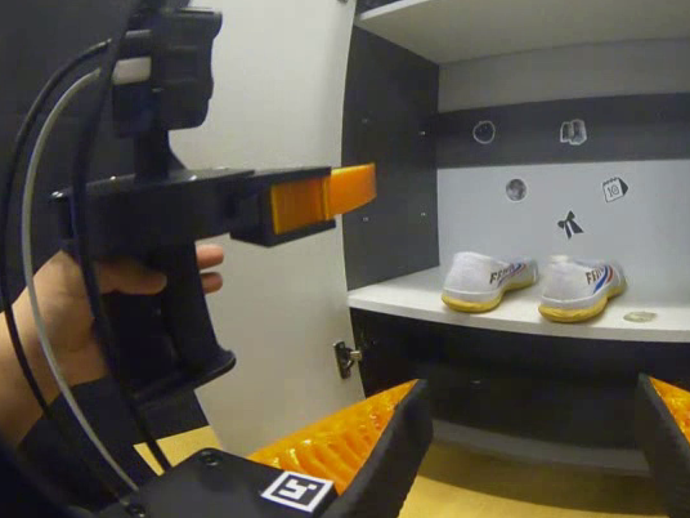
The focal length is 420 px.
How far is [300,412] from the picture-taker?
509mm

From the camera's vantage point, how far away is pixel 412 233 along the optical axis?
69.7 cm

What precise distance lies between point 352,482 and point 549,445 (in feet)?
1.386

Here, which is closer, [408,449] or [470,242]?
[408,449]

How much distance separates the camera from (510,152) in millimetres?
630

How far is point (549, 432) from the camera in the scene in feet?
1.393

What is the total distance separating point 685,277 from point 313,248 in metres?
0.531

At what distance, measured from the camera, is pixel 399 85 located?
632 mm

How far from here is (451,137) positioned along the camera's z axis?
0.706 m

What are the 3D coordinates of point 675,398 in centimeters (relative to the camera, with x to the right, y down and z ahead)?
(9.8, 5.7, 9.4)

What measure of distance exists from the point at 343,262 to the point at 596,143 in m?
0.440

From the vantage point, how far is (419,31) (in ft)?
1.819

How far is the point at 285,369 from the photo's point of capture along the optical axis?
50.0 centimetres

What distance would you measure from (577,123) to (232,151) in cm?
51.6

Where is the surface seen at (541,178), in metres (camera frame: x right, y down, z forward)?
(0.315, -0.150, 0.599)

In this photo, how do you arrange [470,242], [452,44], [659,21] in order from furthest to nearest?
1. [470,242]
2. [452,44]
3. [659,21]

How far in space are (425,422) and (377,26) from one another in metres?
0.618

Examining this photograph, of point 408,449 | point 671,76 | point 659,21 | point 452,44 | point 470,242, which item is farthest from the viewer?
point 470,242

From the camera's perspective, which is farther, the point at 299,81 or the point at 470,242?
the point at 470,242

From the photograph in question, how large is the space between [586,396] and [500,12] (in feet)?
2.112

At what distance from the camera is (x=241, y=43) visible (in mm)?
412

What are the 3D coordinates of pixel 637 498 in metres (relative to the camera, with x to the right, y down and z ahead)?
(0.318, 0.382, 0.355)

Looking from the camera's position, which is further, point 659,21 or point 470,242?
point 470,242
